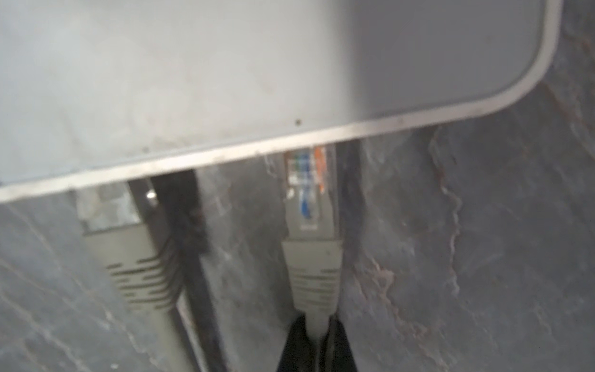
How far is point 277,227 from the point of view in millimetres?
85

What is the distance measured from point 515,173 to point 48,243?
0.119 metres

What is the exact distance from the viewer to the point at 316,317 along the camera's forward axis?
86 millimetres

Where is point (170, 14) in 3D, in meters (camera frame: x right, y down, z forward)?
(-0.020, -0.026, 0.050)

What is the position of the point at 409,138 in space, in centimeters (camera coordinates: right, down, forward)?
(2.7, -1.1, 7.6)

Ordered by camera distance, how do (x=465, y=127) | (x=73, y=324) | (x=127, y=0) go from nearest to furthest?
1. (x=127, y=0)
2. (x=465, y=127)
3. (x=73, y=324)

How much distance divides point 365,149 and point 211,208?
40 mm

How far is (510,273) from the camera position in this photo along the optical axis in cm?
9.4

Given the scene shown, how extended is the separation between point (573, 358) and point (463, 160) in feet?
0.289

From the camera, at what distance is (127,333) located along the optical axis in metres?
0.097

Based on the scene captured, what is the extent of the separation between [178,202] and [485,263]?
0.086 m

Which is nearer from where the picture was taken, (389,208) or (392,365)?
(389,208)

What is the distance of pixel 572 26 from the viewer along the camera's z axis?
0.217ft

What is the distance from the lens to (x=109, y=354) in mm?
101

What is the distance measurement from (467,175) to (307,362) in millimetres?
60

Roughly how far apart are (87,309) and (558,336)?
0.475ft

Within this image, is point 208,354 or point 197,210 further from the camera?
point 208,354

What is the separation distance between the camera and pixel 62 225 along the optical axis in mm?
82

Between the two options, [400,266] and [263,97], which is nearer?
[263,97]

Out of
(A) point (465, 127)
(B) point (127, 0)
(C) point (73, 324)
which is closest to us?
(B) point (127, 0)

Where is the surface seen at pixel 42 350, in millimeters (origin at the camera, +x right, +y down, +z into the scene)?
(-72, 43, 99)

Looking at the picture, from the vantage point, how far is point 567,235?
3.52 inches

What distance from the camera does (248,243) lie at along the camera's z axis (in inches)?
3.41
